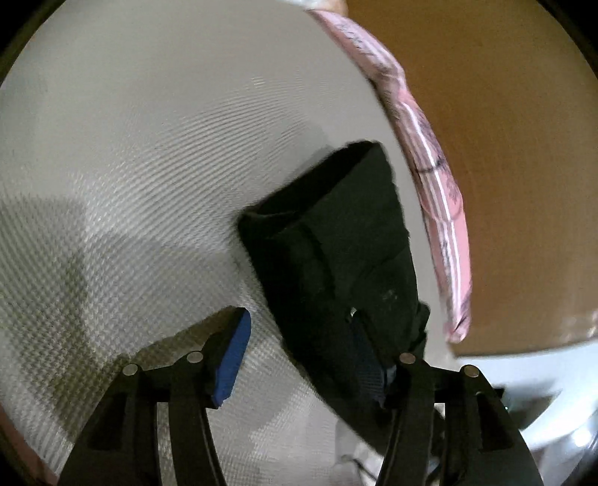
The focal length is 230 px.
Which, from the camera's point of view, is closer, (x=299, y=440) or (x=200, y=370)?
(x=200, y=370)

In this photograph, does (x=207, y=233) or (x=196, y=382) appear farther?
(x=207, y=233)

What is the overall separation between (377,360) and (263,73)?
204 mm

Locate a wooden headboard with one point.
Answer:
(504,131)

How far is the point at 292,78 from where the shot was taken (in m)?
0.171

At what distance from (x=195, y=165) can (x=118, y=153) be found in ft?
0.130

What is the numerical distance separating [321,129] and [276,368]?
0.652 ft

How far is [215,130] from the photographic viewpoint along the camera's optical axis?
0.107 metres

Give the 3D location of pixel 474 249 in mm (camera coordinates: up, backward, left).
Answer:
(14, -629, -597)

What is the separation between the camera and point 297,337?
0.124 m

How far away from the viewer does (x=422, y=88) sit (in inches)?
17.56

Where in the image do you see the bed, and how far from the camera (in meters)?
(130, 168), 0.073 meters

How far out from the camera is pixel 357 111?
0.923 ft

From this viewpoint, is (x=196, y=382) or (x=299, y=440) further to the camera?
(x=299, y=440)

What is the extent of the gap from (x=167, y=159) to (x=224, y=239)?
0.048 metres

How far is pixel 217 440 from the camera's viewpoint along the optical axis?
0.082 meters

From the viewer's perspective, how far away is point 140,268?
74 mm

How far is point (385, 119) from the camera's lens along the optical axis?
15.60 inches

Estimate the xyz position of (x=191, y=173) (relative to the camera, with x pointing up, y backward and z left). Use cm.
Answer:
(3.8, -9.6, 5.2)
